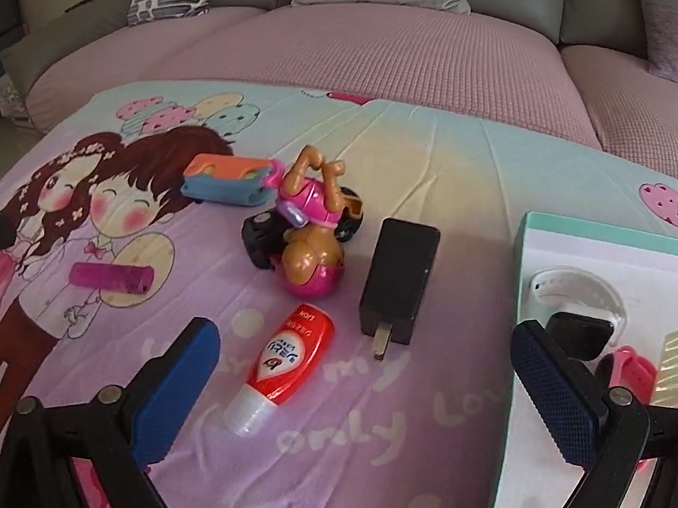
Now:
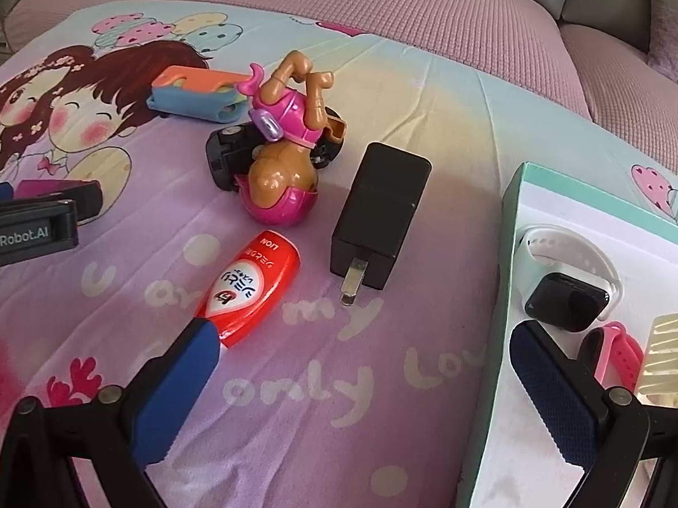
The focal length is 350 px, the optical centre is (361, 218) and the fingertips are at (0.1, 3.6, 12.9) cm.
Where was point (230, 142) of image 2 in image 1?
[262, 228]
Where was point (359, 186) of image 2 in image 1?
[378, 260]
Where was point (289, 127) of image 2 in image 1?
[313, 213]
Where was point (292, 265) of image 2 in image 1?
[328, 331]
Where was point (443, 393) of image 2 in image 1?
[468, 428]
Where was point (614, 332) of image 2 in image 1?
[625, 355]
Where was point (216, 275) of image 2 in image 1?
[263, 345]
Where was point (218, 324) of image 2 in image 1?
[267, 387]
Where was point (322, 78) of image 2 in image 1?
[336, 167]
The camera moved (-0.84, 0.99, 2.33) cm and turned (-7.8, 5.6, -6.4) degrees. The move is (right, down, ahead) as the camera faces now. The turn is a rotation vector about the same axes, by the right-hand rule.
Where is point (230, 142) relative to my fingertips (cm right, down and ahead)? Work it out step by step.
Same point in image 1: (262, 228)
Lens distortion: too large to triangulate
Depth ≈ 15.8 cm
Right of the camera ≈ -6.4 cm
Down from the camera ≈ -3.7 cm
Offset = (right, down, depth) − fingertips = (-6.4, -3.7, 15.8) − (0.1, 3.6, 12.9) = (-6.5, -7.3, 2.9) cm
Between the fingers? no
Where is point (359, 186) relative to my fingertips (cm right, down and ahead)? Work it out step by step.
Same point in image 1: (378, 260)
Lens distortion: small
Without the rotation = (378, 260) rotated by (7.8, -5.6, 6.4) degrees = (342, 212)
Parallax in y = 212 − 186 = 26 px
Pixels from centre = 212 − 218 = -6 px
Depth = (focal length × move down − pixels from centre × move ahead) / parallax = (350 × 0.99 − (-6) × 2.33) / 26 = (346.5 − (-13.98)) / 26 = 360.48 / 26 = 13.9 cm
Right of the camera = (x − centre x) × depth / focal length = (359 − 361) × 13.9 / 350 = -0.1 cm
Down from the camera = (y − centre y) × depth / focal length = (186 − 218) × 13.9 / 350 = -1.3 cm
Offset = (right, down, depth) − fingertips = (-0.1, -1.3, 13.9) − (0.1, 3.6, 12.9) = (-0.2, -4.9, 1.0) cm
Between the fingers? no
